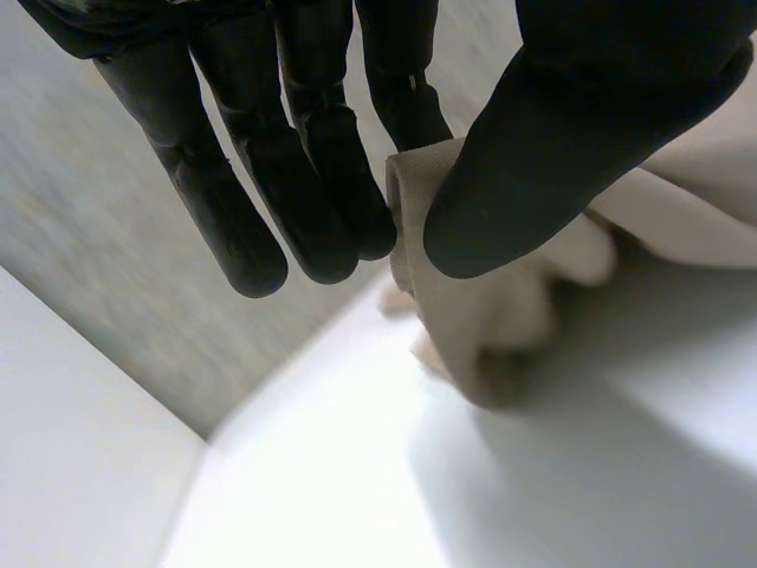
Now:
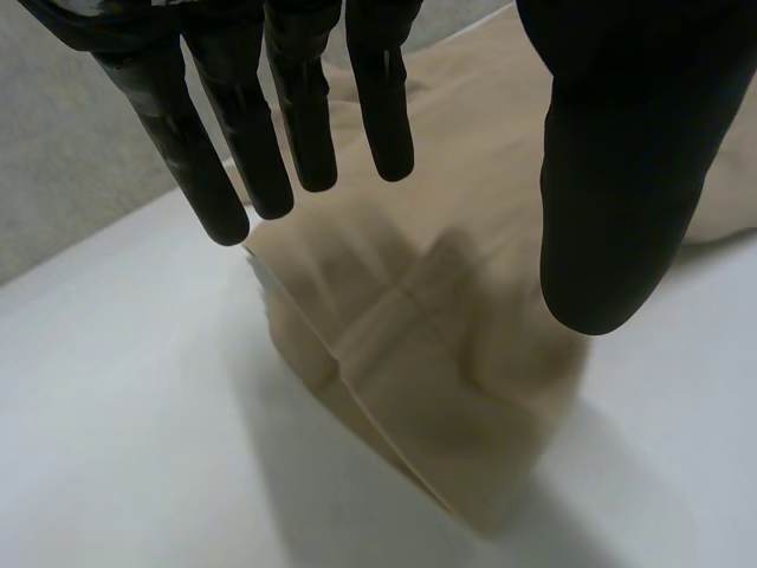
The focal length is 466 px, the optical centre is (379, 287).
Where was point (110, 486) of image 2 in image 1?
out of view
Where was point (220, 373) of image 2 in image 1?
[422, 501]
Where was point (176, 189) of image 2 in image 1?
[351, 304]
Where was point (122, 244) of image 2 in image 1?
[316, 364]
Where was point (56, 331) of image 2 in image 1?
[276, 456]
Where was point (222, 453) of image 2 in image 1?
out of view
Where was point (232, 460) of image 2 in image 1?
out of view
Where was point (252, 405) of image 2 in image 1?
[458, 539]
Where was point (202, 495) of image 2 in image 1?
out of view
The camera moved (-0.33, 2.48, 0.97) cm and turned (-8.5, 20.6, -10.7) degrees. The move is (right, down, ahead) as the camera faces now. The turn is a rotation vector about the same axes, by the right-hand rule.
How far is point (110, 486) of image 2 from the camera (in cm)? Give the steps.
Match in image 1: out of view, so can't triangulate
Depth by eye ~ 19.1 cm
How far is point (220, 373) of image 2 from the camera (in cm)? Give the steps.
Match in image 1: (422, 501)
Lens distortion: small
Corrected for the turn = (422, 501) rotated by (8.5, -20.6, 10.7) degrees = (220, 418)
Shift in y = 418 - 373 = 45 px
Pixels from centre = 418 - 287 = 131 px
Depth = (focal length * move down - pixels from centre * move ahead) / shift = (466 * 2.48 - 131 * 0.97) / 45 = (1155.68 - 127.07) / 45 = 1028.61 / 45 = 22.9 cm
